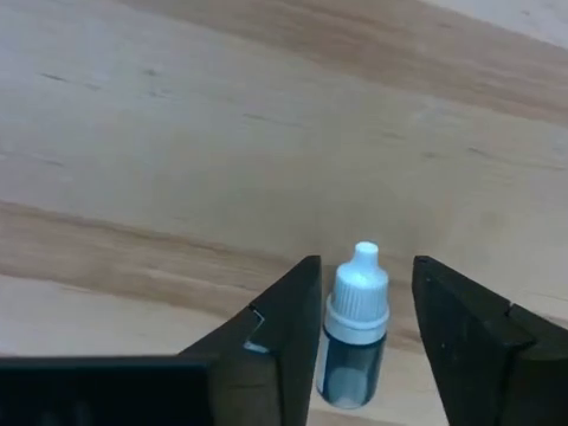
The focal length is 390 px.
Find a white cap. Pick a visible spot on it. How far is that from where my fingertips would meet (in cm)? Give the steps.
Where the fingertips would meet: at (376, 277), depth ≈ 10.9 cm
White cap: at (357, 299), depth ≈ 10.1 cm
Ahead = object depth − fingertip depth = 10.1 − 10.9 = -0.8 cm
Right of the fingertips ≈ -0.6 cm
Down from the fingertips ≈ 0.4 cm
Total distance = √(ahead² + right² + down²) = √((-0.8)² + (-0.6)² + 0.4²) = 1.1 cm
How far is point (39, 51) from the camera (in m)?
0.091
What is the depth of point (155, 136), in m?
0.099
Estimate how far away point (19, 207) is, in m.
0.106
